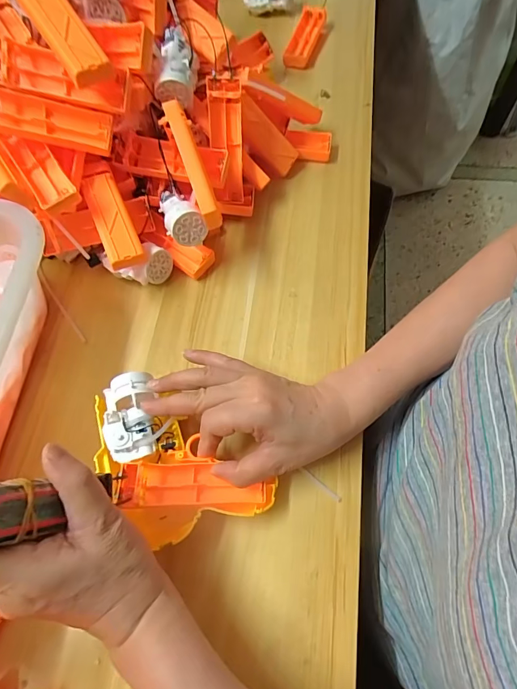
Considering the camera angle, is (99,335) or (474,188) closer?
(99,335)

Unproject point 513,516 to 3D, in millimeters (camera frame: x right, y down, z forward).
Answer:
(118, 80, 175)

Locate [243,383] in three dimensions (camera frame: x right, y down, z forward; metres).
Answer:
(-0.011, 0.030, 0.296)

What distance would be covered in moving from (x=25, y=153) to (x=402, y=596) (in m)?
0.486

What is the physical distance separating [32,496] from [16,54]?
1.209 ft

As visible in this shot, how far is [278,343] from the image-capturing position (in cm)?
38.3

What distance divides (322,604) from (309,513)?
2.52 inches

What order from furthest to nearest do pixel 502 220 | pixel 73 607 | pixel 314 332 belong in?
pixel 502 220, pixel 314 332, pixel 73 607

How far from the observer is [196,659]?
21.5 cm

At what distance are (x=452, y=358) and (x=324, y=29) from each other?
566 millimetres

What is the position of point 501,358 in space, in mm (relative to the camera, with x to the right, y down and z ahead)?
(133, 8, 212)

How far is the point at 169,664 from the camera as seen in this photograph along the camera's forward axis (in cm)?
20.7

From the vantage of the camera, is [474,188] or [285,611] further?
[474,188]

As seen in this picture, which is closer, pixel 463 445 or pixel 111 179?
pixel 463 445

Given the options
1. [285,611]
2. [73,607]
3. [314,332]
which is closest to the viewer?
[73,607]

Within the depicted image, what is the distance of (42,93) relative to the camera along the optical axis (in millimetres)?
358

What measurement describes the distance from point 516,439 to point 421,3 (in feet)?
3.794

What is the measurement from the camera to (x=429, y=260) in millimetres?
1280

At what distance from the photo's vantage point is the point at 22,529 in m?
0.210

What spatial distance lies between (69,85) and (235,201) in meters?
0.167

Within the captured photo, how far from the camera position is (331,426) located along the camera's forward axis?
0.292 metres

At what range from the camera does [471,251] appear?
130.8 centimetres

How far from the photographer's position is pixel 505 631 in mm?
156
